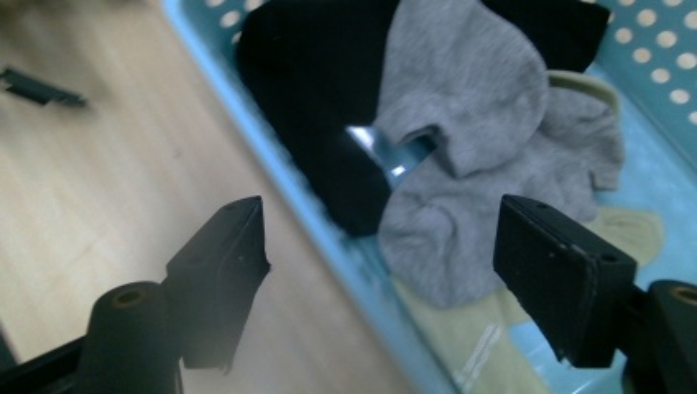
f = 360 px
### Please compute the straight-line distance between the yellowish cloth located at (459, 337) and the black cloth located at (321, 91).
0.162 m

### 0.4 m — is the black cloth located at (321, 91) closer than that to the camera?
yes

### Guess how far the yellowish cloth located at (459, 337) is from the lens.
0.191 m

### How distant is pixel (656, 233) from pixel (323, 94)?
0.202 m

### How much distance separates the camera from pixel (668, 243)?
0.206 m

